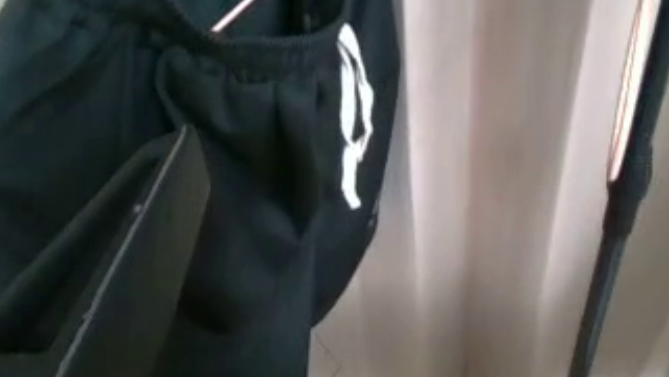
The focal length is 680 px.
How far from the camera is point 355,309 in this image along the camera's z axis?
1021mm

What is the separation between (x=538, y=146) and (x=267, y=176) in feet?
1.449

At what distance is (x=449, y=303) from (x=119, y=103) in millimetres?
753

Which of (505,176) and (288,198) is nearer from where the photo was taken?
(288,198)

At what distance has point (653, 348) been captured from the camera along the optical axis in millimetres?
1075

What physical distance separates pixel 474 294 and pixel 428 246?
19.8 centimetres

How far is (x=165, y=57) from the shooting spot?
1.156 ft

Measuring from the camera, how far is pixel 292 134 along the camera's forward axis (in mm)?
436

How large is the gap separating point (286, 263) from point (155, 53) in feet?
0.809

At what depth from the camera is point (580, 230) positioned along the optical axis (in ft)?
2.991

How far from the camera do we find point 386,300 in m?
0.984

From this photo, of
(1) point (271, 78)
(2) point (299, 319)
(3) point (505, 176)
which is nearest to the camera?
(1) point (271, 78)

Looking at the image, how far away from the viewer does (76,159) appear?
1.171 feet

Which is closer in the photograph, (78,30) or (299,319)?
(78,30)

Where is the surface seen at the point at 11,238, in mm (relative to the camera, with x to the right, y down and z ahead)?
(-154, 24, 348)

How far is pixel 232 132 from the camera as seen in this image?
1.352ft

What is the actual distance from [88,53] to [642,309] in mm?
960

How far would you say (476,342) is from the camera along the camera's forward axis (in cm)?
113.4

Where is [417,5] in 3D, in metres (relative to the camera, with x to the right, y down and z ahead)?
(0.085, -0.186, 0.684)

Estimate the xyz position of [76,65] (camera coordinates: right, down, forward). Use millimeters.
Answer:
(-120, -58, 334)

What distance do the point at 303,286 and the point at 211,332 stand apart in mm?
128

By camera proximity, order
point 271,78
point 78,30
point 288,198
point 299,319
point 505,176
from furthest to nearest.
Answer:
point 505,176 → point 299,319 → point 288,198 → point 271,78 → point 78,30

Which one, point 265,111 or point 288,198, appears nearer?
point 265,111
